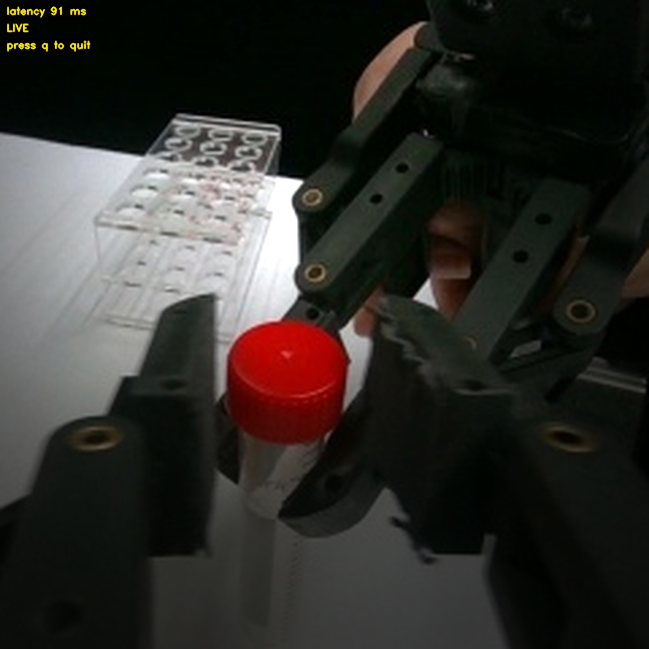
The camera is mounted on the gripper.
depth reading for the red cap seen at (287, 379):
10.1 centimetres.
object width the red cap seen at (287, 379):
2.0 centimetres.
